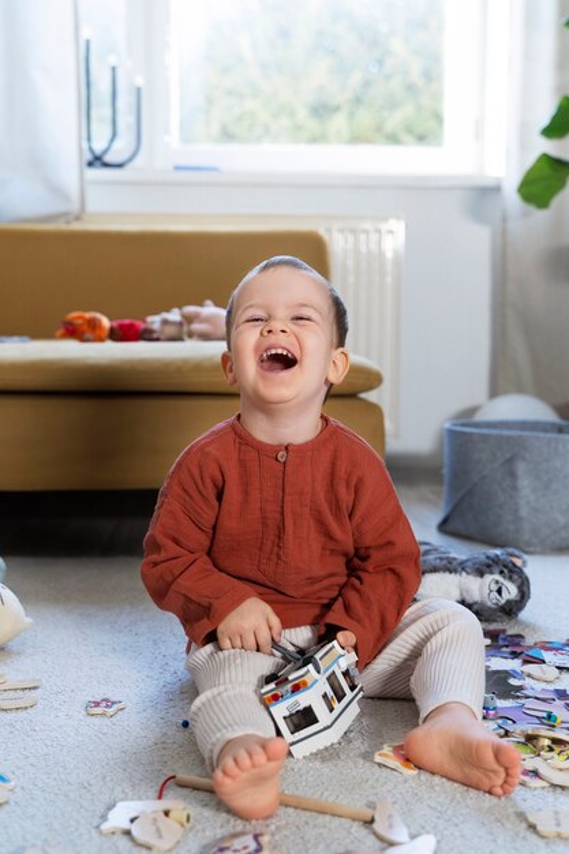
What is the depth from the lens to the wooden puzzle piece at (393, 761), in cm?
162.8
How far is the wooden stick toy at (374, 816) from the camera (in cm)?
151.6
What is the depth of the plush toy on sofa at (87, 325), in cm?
281.0
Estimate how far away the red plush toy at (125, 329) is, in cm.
281.5
